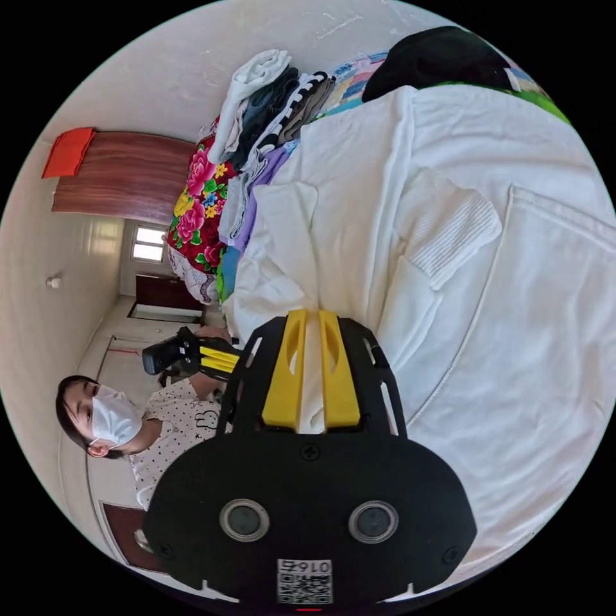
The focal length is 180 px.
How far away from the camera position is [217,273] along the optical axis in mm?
801

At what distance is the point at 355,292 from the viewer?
152 mm

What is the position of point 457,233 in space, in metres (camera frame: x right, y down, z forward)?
(0.096, -0.052, 0.087)

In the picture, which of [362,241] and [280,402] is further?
[362,241]

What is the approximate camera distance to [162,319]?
3652 millimetres

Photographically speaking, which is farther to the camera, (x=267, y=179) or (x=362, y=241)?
(x=267, y=179)

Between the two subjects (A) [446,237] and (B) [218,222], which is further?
(B) [218,222]

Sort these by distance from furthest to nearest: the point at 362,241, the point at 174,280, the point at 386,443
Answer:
the point at 174,280
the point at 362,241
the point at 386,443

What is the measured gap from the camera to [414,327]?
111mm

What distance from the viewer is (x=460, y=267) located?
9.5cm

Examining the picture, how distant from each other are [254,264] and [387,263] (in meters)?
0.294

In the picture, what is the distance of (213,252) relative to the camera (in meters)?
0.746

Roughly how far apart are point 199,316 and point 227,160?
473.3 cm

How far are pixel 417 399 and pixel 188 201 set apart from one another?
123.3 cm

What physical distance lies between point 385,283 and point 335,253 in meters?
0.076

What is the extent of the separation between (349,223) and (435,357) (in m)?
0.155

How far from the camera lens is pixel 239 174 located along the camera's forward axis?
22.84 inches

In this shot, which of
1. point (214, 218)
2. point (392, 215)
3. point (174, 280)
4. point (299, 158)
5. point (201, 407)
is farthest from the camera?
point (174, 280)

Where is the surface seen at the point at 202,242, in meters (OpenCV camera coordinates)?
(-0.505, -0.331, 0.722)

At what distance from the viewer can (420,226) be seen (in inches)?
4.25

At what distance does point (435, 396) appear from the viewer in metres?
0.107

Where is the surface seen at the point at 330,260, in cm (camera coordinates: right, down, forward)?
(2.3, -5.9, 19.7)
